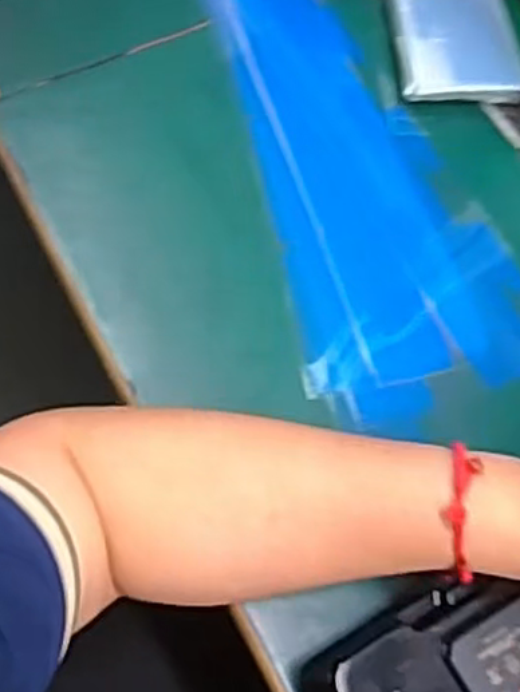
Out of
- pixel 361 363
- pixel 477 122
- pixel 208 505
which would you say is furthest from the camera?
pixel 477 122

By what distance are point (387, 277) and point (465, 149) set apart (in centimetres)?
10.9

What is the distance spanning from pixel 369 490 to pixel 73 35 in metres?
0.351

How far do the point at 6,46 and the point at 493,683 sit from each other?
0.440 meters

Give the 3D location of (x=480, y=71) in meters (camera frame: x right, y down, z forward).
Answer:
(0.139, -0.177, 0.537)

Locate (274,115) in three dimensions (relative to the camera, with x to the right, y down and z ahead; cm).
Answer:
(0.9, -15.0, 52.9)

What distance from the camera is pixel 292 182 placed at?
1.687ft

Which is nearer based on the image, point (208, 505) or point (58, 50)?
point (208, 505)

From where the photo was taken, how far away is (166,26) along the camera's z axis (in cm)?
54.1

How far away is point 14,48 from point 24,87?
3.1 centimetres

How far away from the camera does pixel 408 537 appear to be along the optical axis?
14.60 inches

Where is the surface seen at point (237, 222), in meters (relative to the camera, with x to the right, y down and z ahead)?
(-0.014, -0.076, 0.505)

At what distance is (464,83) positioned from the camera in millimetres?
535

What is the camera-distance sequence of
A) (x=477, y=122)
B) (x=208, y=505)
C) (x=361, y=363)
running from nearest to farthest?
(x=208, y=505), (x=361, y=363), (x=477, y=122)

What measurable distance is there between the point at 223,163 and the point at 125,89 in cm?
8.6

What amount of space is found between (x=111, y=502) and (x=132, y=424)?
0.114 ft

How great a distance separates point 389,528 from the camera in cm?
37.1

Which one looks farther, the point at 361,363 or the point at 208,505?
the point at 361,363

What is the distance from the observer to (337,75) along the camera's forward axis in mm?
546

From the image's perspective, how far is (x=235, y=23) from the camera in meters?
0.547

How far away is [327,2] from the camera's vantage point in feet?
1.876

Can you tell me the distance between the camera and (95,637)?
1.746 feet

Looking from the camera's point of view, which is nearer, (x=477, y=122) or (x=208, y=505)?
(x=208, y=505)
